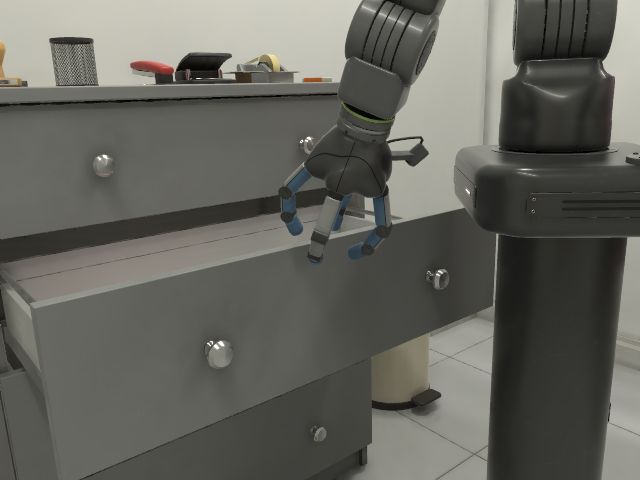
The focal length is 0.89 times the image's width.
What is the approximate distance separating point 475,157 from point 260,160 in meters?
0.467

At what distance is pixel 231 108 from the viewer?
1.022 metres

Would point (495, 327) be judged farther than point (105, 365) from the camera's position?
Yes

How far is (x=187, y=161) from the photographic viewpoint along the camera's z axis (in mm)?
987

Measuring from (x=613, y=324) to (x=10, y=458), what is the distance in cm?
94.2

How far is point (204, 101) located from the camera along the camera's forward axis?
3.238ft

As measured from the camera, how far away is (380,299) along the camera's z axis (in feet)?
2.857

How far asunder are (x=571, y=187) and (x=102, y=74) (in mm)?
1070

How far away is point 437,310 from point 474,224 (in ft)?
0.537

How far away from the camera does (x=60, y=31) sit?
4.008 ft

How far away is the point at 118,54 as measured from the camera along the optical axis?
1.306 metres

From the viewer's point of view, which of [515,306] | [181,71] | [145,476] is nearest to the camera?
[515,306]

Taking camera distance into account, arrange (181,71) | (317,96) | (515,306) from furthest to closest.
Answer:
(181,71), (317,96), (515,306)

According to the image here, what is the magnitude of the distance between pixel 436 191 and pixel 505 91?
1.353m

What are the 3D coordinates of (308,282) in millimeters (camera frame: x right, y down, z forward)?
(-16, 58, 773)

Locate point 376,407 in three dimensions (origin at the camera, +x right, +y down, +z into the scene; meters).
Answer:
(0.170, 0.505, 1.718)

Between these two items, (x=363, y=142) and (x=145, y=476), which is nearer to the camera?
(x=363, y=142)

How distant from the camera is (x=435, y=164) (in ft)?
6.808

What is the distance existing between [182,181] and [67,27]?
1.734ft

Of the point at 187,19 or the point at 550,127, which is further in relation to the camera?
the point at 187,19

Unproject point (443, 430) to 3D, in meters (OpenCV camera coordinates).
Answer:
(0.348, 0.536, 1.605)

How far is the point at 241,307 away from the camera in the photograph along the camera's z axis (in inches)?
27.98

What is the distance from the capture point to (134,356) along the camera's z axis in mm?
631
